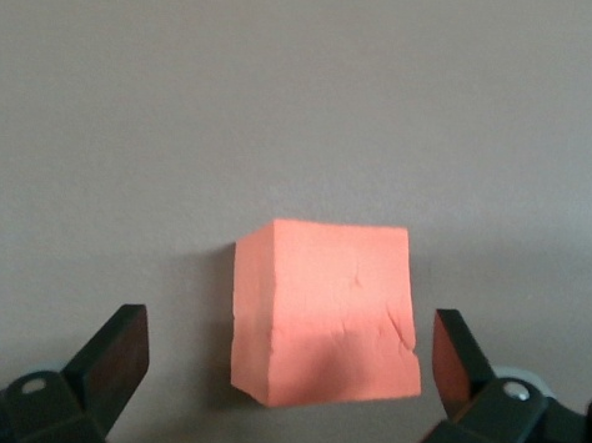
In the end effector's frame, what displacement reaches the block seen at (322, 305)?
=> My fingers reach the block seen at (322, 305) once I move 1.0 centimetres to the right, 1.0 centimetres up and 0.4 centimetres forward.
